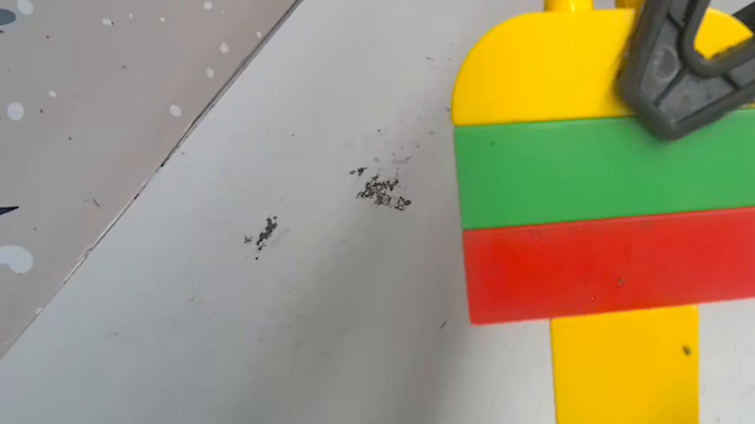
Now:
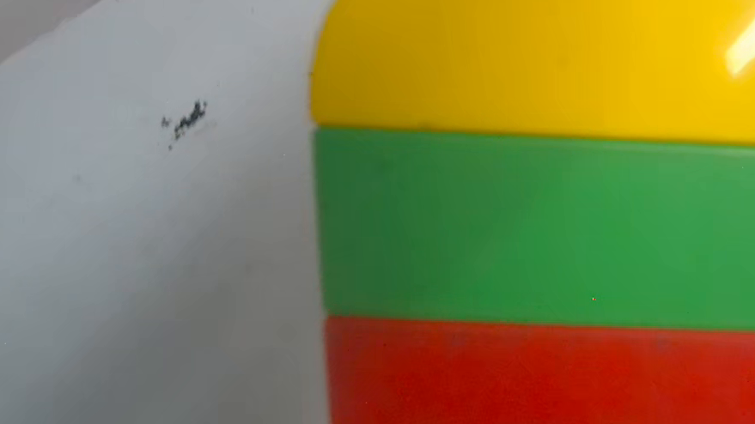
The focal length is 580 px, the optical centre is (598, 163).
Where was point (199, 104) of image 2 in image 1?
[270, 219]
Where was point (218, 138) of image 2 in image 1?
[292, 241]
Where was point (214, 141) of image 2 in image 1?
[289, 243]
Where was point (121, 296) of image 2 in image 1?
[249, 378]
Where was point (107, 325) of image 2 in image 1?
[244, 402]
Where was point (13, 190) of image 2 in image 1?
[145, 320]
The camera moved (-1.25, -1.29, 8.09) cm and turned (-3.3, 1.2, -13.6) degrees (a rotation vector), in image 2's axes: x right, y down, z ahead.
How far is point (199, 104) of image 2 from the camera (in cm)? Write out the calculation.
In image 1: (270, 219)
Lens distortion: small
With the camera's turn undone = (270, 219) rotated by (3.3, -1.2, 13.6) degrees = (254, 105)
Disparity in x = 254 - 199 = 55 px
Pixels from centre = 254 - 598 = -344 px
Depth = (focal length × move right - pixels from centre × move ahead) / disparity = (580 × (-1.25) - (-344) × 8.09) / 55 = (-725 - (-2782.96)) / 55 = 2057.96 / 55 = 37.4 cm
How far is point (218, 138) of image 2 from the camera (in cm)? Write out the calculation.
In image 1: (292, 241)
Lens distortion: small
With the camera's turn undone = (292, 241) rotated by (3.3, -1.2, 13.6) degrees = (271, 132)
Disparity in x = 271 - 218 = 53 px
Pixels from centre = 271 - 598 = -327 px
Depth = (focal length × move right - pixels from centre × move ahead) / disparity = (580 × (-1.25) - (-327) × 8.09) / 53 = (-725 - (-2645.43)) / 53 = 1920.43 / 53 = 36.2 cm
